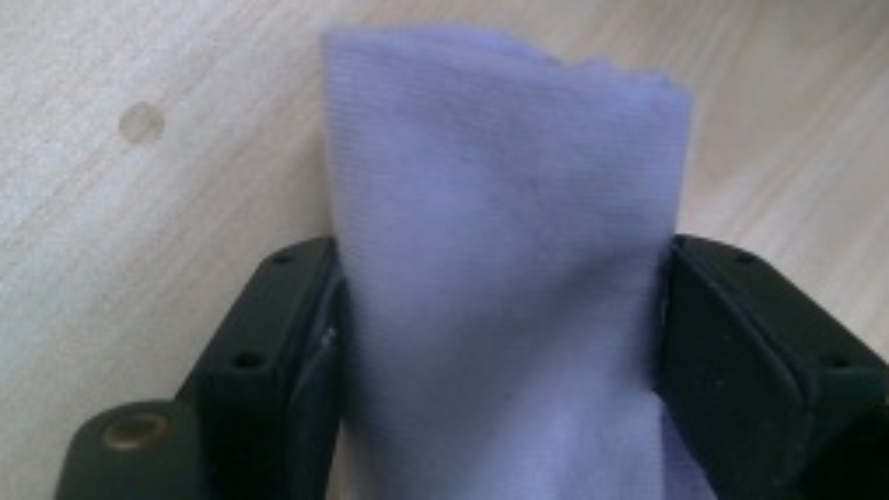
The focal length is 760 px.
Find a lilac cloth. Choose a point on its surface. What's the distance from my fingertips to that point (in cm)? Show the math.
Where the fingertips would meet: pixel (495, 298), depth ~ 11.4 cm
Lilac cloth: pixel (526, 494), depth ~ 8.9 cm
Ahead = object depth - fingertip depth = 8.9 - 11.4 = -2.5 cm
Right of the fingertips ~ 0.2 cm
Down from the fingertips ~ 2.1 cm
Total distance = sqrt(ahead**2 + right**2 + down**2) = sqrt((-2.5)**2 + 0.2**2 + 2.1**2) = 3.3 cm
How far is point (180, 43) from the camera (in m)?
0.11
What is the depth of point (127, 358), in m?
0.11
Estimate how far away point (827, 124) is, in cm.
15.5
